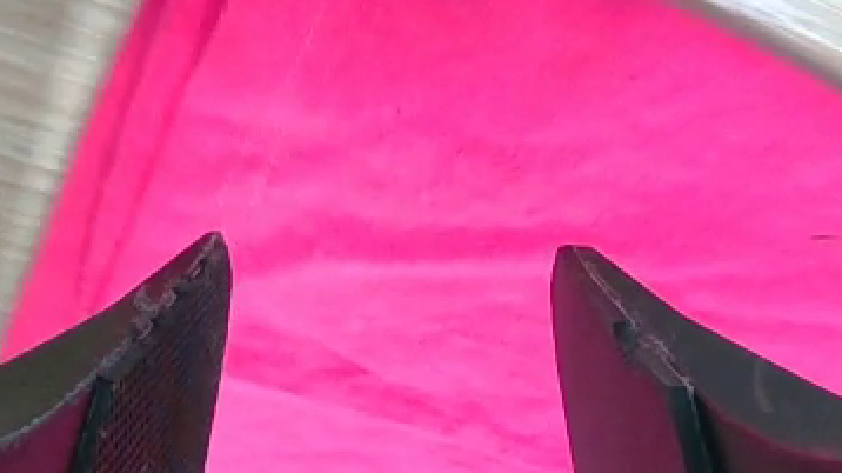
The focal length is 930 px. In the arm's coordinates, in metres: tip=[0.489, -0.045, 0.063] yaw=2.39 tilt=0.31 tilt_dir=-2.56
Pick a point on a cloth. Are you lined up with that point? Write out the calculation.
Cloth: at (365, 83)
Spot straight below the gripper: (383, 120)
Offset right in the image ~ -0.003 m
Offset up in the image ~ 0.008 m
Image right, in the arm's axes = (cos(yaw), sin(yaw)) = (cos(2.39), sin(2.39)) = (-0.731, 0.683)
Image up, in the arm's axes = (-sin(yaw), cos(yaw)) = (-0.683, -0.731)
Move = offset right * image right + offset up * image up = -0.003 * (-0.731, 0.683) + 0.008 * (-0.683, -0.731) = (-0.003, -0.008) m
Target = tip + move = (0.489, -0.045) + (-0.003, -0.008) = (0.486, -0.053) m
Length of the move = sqrt((-0.003)**2 + (-0.008)**2) = 0.009 m
Lined up (within 0.02 m)? 0.009 < 0.02, so yes
